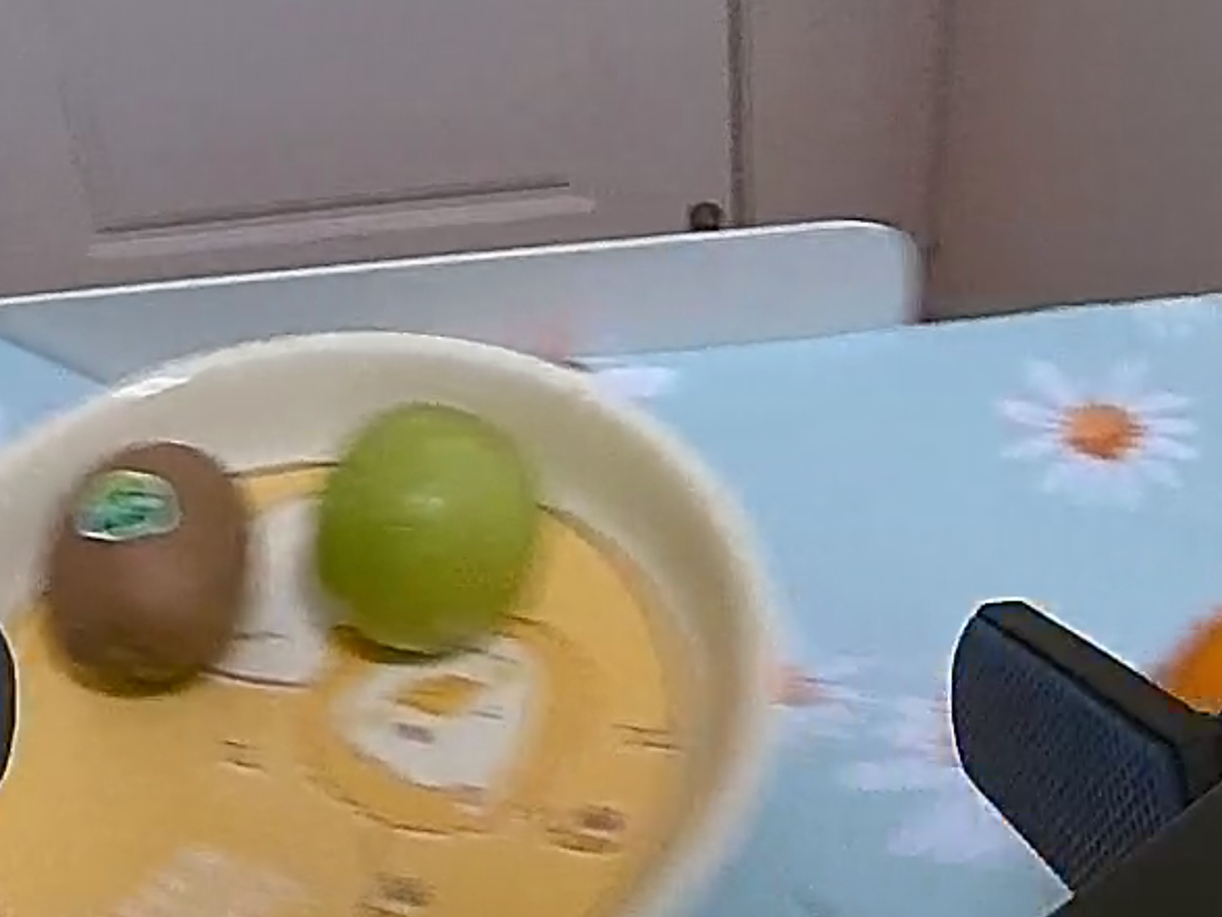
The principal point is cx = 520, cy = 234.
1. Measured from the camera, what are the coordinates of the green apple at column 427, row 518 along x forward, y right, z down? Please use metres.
[0.322, -0.012, 0.051]
